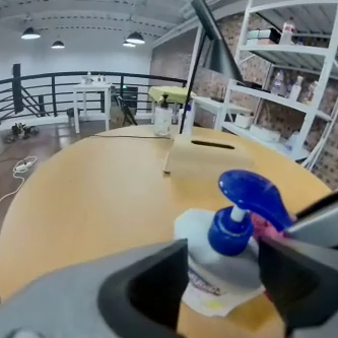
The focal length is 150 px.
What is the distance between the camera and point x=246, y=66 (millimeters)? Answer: 1746 millimeters.
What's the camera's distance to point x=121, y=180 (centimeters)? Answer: 40 centimeters.
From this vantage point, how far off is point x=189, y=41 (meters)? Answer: 3.04 meters.
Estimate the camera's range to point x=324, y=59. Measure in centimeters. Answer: 53 centimeters.
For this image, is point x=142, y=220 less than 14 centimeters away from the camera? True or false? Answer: False.
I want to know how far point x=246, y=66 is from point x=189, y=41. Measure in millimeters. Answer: 2156 millimeters.
